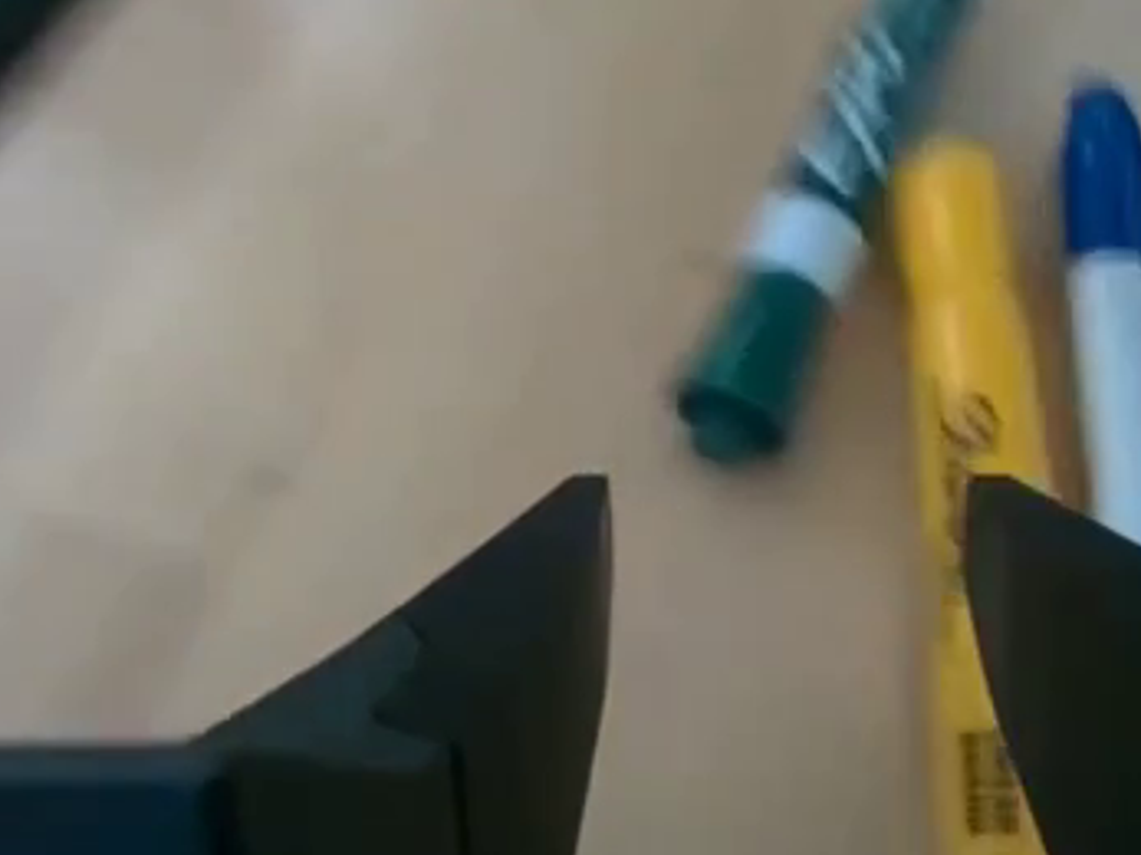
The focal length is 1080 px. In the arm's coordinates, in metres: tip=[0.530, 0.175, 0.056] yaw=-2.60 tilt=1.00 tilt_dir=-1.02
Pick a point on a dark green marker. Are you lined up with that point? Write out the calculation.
Dark green marker: at (840, 166)
Spot straight below the gripper: (757, 680)
Error right in the image ≈ 0.014 m
Error up in the image ≈ 0.071 m
Image right, in the arm's axes = (cos(yaw), sin(yaw)) = (cos(-2.60), sin(-2.60)) = (-0.857, -0.516)
Image up, in the arm's axes = (-sin(yaw), cos(yaw)) = (0.516, -0.857)
Move = error right × image right + error up × image up = 0.014 × (-0.857, -0.516) + 0.071 × (0.516, -0.857) = (0.025, -0.068) m
Goal = tip + move = (0.530, 0.175) + (0.025, -0.068) = (0.555, 0.107) m
Length of the move = √(0.025² + (-0.068)²) = 0.072 m
Lined up (within 0.02 m)? 0.072 ≥ 0.02, so no
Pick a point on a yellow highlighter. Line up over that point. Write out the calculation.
Yellow highlighter: at (971, 415)
Spot straight below the gripper: (757, 680)
Error right in the image ≈ 0.028 m
Error up in the image ≈ 0.027 m
Image right, in the arm's axes = (cos(yaw), sin(yaw)) = (cos(-2.60), sin(-2.60)) = (-0.857, -0.516)
Image up, in the arm's axes = (-sin(yaw), cos(yaw)) = (0.516, -0.857)
Move = error right × image right + error up × image up = 0.028 × (-0.857, -0.516) + 0.027 × (0.516, -0.857) = (-0.010, -0.038) m
Goal = tip + move = (0.530, 0.175) + (-0.010, -0.038) = (0.520, 0.137) m
Length of the move = √((-0.010)² + (-0.038)²) = 0.039 m
Lined up to begin with (within 0.02 m)? 0.039 ≥ 0.02, so no
